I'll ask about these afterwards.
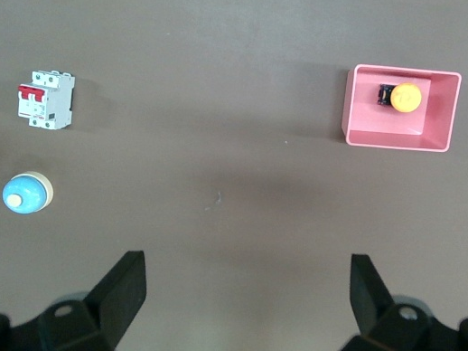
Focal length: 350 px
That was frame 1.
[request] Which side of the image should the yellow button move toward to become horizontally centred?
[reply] left
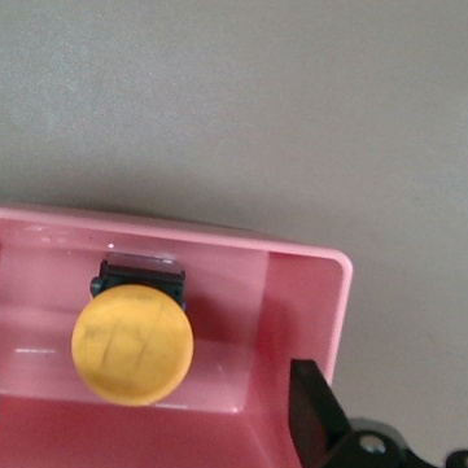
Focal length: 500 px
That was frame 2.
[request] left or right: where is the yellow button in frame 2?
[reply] left
